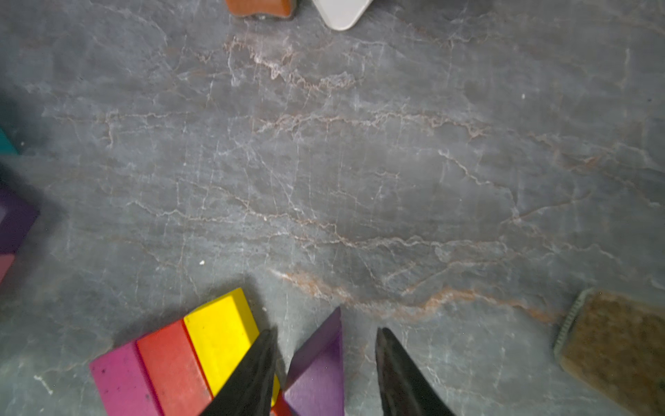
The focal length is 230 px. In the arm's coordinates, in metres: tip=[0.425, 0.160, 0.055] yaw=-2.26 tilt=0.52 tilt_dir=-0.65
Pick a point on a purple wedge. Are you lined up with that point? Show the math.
Purple wedge: pixel (319, 371)
Where the gripper would land: (329, 301)
Error right in the image: about -0.004 m
Error up in the image: about -0.022 m
Image right, in the arm's axes = (cos(yaw), sin(yaw)) = (cos(-2.26), sin(-2.26)) = (-0.636, -0.772)
Image up, in the arm's axes = (-sin(yaw), cos(yaw)) = (0.772, -0.636)
Move = error right * image right + error up * image up = -0.004 * (-0.636, -0.772) + (-0.022) * (0.772, -0.636) = (-0.014, 0.017) m
Target = tip + move = (0.425, 0.160) + (-0.014, 0.017) = (0.411, 0.177) m
Length of the move = sqrt((-0.014)^2 + 0.017^2) = 0.022 m
Lined up (within 0.02 m)? 0.022 >= 0.02, so no
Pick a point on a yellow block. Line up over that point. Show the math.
Yellow block: pixel (219, 339)
Where the gripper would land: (329, 301)
Error right in the image: about -0.060 m
Error up in the image: about -0.016 m
Image right, in the arm's axes = (cos(yaw), sin(yaw)) = (cos(-2.26), sin(-2.26)) = (-0.636, -0.772)
Image up, in the arm's axes = (-sin(yaw), cos(yaw)) = (0.772, -0.636)
Move = error right * image right + error up * image up = -0.060 * (-0.636, -0.772) + (-0.016) * (0.772, -0.636) = (0.026, 0.056) m
Target = tip + move = (0.425, 0.160) + (0.026, 0.056) = (0.451, 0.216) m
Length of the move = sqrt(0.026^2 + 0.056^2) = 0.062 m
Already lined up (within 0.02 m)? 0.062 >= 0.02, so no
